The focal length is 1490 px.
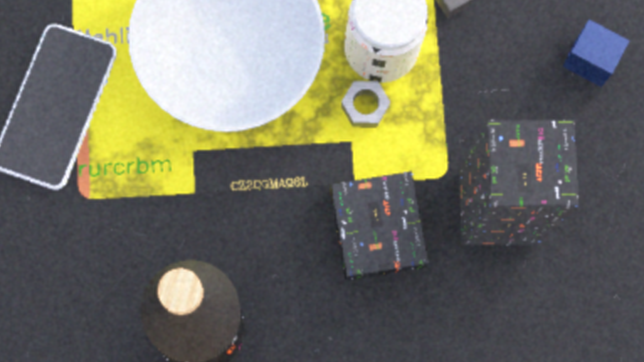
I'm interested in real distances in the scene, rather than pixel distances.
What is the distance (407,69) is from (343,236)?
16.8 cm

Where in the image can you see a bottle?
(194, 317)

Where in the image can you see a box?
[518, 182]

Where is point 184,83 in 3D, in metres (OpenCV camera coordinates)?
(-0.127, -0.090, 1.369)

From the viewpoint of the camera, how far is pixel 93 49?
1373 millimetres

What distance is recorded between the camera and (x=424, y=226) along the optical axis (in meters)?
1.357

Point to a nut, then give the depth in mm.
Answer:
[365,118], 1354 mm

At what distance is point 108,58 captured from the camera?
1372mm

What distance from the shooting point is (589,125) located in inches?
54.34

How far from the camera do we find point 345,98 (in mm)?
1358

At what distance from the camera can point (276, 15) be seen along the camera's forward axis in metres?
1.382

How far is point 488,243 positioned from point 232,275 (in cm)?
23.2

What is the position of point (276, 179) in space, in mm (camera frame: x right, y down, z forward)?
(-41, -2, 1362)

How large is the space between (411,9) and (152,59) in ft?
0.811

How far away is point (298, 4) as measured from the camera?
4.483 feet

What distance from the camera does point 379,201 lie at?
1.331 m
